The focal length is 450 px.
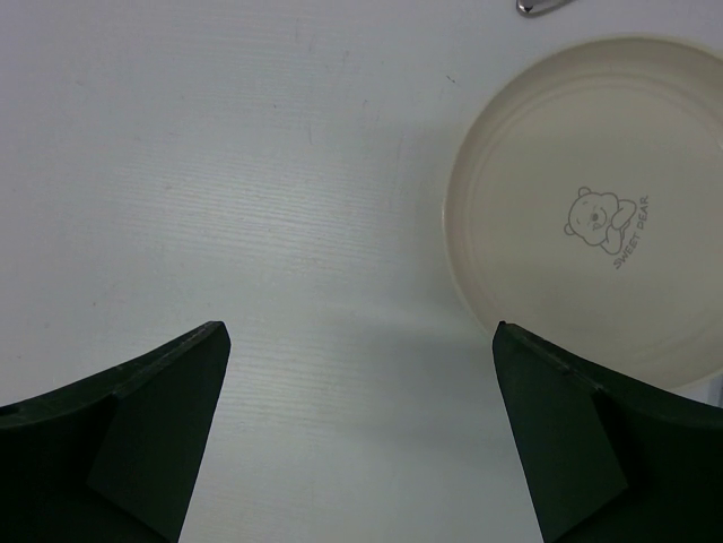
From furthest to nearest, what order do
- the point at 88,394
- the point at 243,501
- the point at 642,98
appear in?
the point at 243,501
the point at 642,98
the point at 88,394

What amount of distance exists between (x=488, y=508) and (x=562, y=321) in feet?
0.410

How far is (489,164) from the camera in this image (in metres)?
0.267

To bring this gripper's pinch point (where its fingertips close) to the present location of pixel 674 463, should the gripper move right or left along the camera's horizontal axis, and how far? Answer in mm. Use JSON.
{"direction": "right", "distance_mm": 45}

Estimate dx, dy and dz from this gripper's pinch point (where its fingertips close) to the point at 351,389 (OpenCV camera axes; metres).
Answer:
(-0.004, 0.054, 0.127)

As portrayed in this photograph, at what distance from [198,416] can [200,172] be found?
192mm

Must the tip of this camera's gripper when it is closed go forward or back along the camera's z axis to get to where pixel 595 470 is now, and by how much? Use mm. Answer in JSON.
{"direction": "back", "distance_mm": 66}

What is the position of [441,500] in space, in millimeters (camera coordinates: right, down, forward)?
(52, 144, 276)

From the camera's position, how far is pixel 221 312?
27.9cm

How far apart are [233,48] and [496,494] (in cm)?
32.2

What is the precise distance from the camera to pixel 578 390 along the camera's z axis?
0.291 ft

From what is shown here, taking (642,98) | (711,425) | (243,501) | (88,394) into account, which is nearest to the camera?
(711,425)

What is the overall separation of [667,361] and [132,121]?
361 millimetres

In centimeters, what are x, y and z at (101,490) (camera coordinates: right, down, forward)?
(-4.6, 4.0, 7.9)

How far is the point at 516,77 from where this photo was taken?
25.4cm

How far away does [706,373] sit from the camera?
0.247 meters

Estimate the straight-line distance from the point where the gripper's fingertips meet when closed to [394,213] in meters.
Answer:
0.136

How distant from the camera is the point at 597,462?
82 millimetres

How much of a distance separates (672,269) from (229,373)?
0.911 ft

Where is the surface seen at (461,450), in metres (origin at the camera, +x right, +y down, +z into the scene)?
(0.064, 0.112, 0.275)

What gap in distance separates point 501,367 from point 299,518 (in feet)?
0.683

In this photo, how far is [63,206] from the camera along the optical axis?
0.282 m

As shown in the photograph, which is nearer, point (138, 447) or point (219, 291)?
point (138, 447)

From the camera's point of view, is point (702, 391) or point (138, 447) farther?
point (702, 391)

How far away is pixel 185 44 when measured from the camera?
0.275m

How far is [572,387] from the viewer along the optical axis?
92 mm
